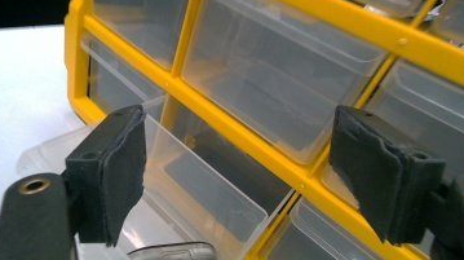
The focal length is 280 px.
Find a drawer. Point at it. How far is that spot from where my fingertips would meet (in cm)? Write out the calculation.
Where the fingertips would meet: pixel (236, 126), depth ≈ 11.2 cm
Drawer: pixel (278, 66), depth ≈ 16.5 cm
Ahead = object depth - fingertip depth = 16.5 - 11.2 = 5.3 cm
Right of the fingertips ≈ 2.9 cm
Down from the fingertips ≈ -3.1 cm
Straight-line distance = sqrt(ahead^2 + right^2 + down^2) = sqrt(5.3^2 + 2.9^2 + (-3.1)^2) = 6.8 cm
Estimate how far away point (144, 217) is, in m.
0.24
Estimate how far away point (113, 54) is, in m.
0.25
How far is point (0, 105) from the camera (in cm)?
30.1
